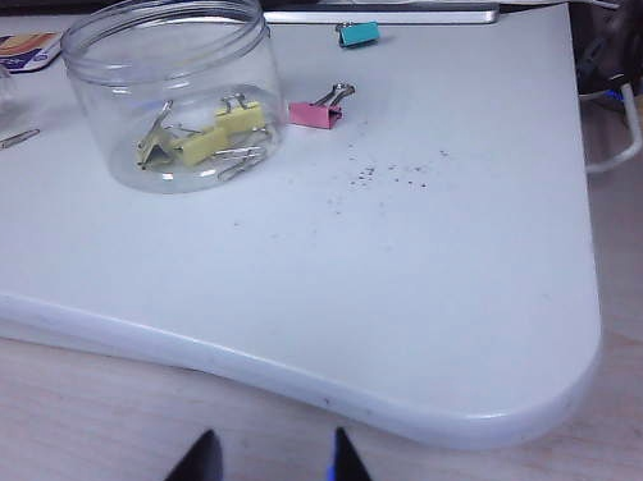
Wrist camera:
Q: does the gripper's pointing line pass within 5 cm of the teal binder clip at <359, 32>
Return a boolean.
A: True
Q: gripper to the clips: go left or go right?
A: Left
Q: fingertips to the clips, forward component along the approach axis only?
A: Approx. 19.1 cm
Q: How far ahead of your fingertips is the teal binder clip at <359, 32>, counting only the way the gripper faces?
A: Approx. 34.2 cm
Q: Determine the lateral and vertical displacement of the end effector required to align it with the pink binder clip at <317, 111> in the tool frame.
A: Left by 0.5 cm; down by 3.9 cm
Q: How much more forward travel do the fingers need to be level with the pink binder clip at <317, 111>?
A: Approx. 23.8 cm
